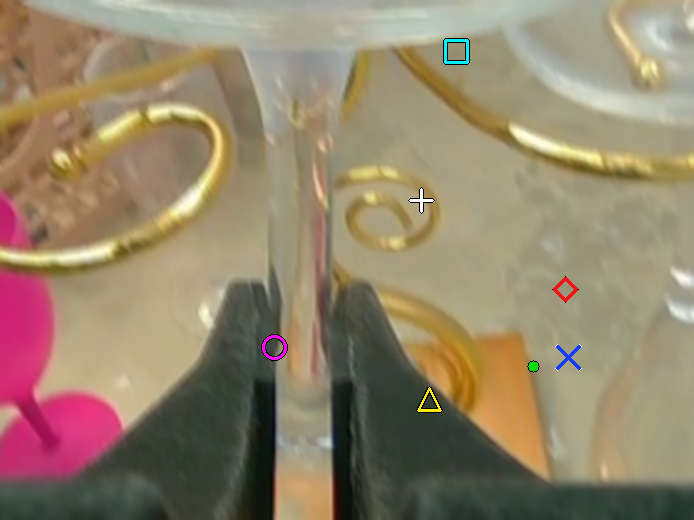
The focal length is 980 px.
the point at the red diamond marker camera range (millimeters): 566
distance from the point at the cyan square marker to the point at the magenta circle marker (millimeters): 641
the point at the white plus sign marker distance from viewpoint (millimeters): 629
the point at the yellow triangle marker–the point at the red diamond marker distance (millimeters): 482
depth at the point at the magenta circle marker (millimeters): 116
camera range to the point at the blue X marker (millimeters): 535
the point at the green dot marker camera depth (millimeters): 535
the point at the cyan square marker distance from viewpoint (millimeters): 728
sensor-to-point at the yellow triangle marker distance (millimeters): 98
